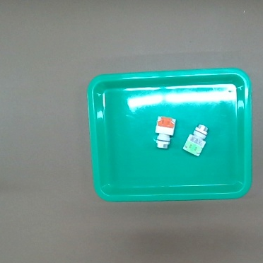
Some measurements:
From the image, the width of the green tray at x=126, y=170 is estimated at 13.1 inches.
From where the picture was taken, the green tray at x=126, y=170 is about 23.7 inches away.
